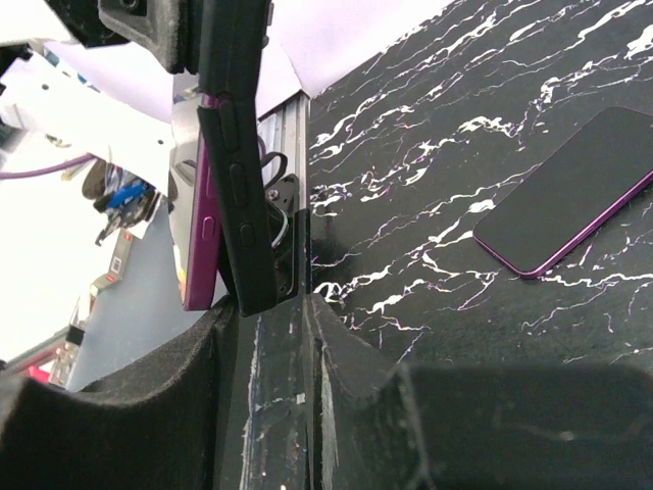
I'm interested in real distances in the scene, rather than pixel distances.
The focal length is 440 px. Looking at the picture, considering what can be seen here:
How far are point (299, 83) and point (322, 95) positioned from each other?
55 millimetres

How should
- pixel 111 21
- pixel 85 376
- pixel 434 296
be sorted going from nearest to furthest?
pixel 111 21
pixel 434 296
pixel 85 376

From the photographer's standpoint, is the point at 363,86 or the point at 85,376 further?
the point at 85,376

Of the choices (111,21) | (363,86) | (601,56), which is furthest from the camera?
(363,86)

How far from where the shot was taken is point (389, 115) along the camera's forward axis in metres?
0.55

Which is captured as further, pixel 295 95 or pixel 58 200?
pixel 58 200

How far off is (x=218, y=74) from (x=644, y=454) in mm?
85

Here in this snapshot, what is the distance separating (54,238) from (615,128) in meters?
1.27

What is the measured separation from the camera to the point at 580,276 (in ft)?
1.03

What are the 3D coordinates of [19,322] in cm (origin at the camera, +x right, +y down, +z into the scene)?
(-72.0, 18.1, 97.6)

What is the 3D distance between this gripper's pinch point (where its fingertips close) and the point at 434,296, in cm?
25.1

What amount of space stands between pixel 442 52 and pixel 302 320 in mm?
366

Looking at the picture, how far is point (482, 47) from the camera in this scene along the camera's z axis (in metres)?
0.51

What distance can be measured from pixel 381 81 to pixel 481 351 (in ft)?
1.34

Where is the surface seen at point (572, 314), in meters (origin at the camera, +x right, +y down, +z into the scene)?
(0.162, 0.046, 0.304)

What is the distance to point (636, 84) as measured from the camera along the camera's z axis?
1.215 ft

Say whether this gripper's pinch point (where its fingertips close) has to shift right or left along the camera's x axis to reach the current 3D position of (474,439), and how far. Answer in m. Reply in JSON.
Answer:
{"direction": "right", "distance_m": 0.030}

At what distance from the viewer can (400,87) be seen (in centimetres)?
56.9

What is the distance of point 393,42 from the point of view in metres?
0.64

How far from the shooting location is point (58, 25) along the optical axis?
28.0 cm

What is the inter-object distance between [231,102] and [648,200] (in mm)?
328

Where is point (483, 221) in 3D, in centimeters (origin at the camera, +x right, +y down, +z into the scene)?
(12.9, -2.0, 37.8)

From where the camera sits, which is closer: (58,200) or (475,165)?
(475,165)

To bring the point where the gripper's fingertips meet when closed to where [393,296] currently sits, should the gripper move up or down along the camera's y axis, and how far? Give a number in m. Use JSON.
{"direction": "down", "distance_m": 0.027}

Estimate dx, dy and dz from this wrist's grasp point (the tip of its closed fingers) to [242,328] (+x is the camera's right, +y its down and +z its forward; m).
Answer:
(-0.076, 0.075, 0.348)

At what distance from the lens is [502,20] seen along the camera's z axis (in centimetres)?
51.5

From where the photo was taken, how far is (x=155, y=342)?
0.60 metres
